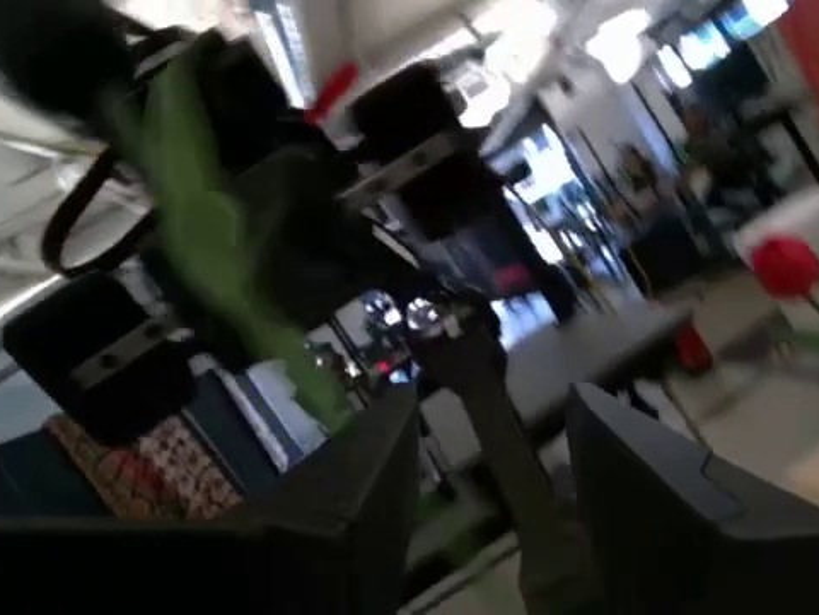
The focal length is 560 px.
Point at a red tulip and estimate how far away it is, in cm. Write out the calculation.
Pixel: (787, 265)
Opposite edges: (763, 244), (810, 291)
Size in the image = sqrt((810 - 763)^2 + (291 - 244)^2) = 66 px
Actual size: about 3.9 cm
Distance from the camera = focal length * actual size / size in the image = 560 * 3.9 / 66 = 33.1 cm
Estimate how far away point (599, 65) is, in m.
4.674
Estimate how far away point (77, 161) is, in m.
3.431
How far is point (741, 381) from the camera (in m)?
2.642
